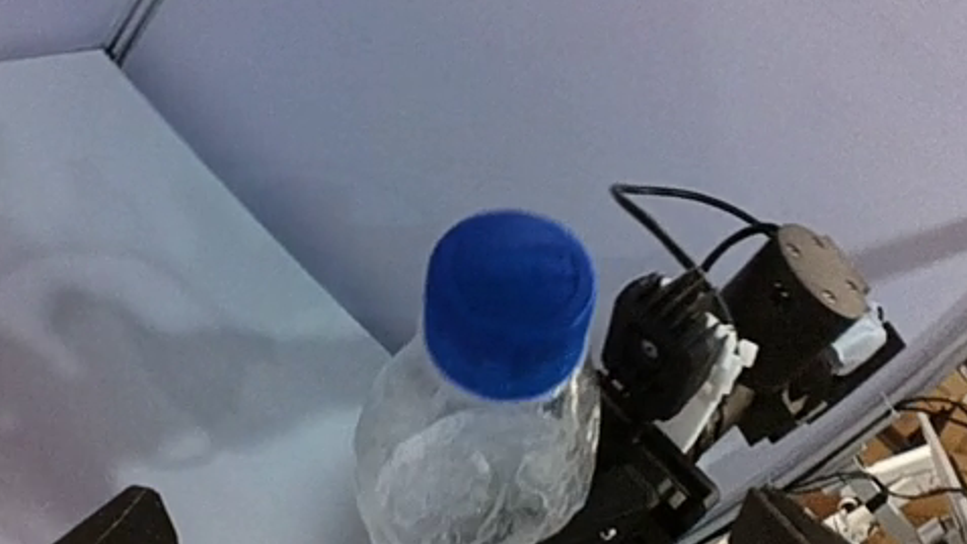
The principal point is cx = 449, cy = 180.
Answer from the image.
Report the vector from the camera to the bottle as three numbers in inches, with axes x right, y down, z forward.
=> (0.2, 1.9, 5.3)
